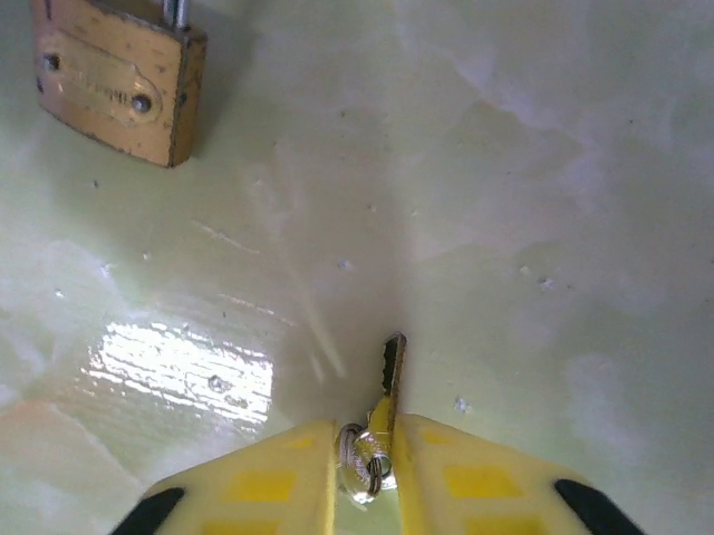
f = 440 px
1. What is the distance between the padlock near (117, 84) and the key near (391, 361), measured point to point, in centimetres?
That's roughly 7.5 centimetres.
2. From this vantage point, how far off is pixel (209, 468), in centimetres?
Roughly 7.0 centimetres from the viewpoint.
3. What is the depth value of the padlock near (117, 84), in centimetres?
The padlock near (117, 84) sits about 7.6 centimetres away.
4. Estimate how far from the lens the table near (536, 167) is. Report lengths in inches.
Depth: 3.5 inches.
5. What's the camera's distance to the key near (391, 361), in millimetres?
It's roughly 94 millimetres from the lens.
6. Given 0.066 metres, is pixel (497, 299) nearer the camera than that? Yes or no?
No
